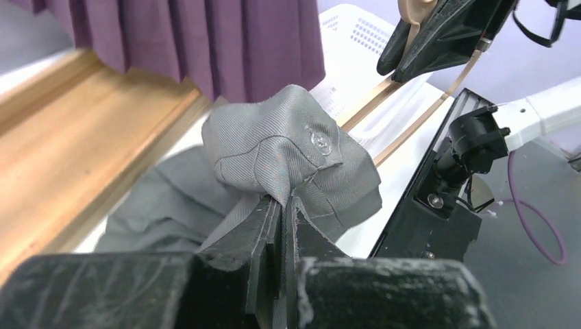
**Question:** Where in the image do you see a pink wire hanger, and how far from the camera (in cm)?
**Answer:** I can't see the pink wire hanger here.

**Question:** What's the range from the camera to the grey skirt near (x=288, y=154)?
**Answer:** 14.3 cm.

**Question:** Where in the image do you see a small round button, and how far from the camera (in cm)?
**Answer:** (x=320, y=142), 16.1 cm

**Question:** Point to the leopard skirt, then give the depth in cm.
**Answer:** I can't tell, because I don't see any leopard skirt.

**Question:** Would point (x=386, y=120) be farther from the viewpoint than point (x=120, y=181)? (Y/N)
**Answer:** Y.

